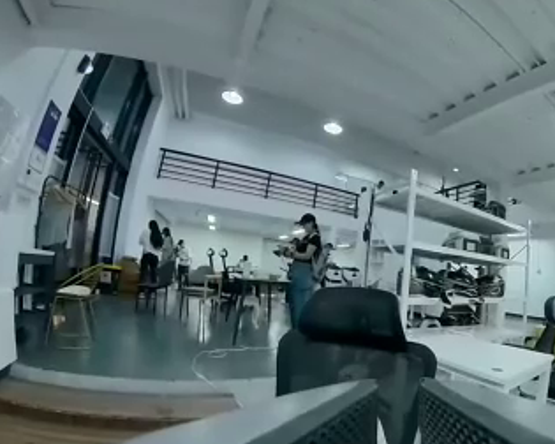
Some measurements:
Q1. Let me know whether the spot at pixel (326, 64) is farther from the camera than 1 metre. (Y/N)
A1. Y

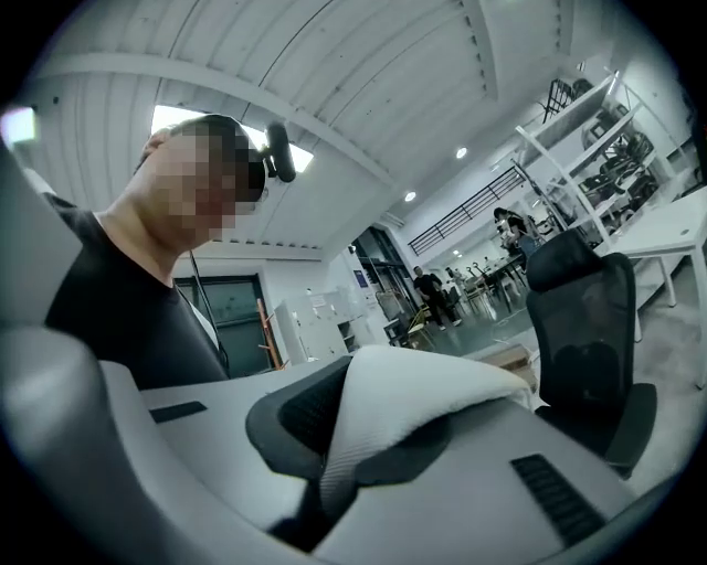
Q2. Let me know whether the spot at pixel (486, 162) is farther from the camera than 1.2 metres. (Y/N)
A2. Y

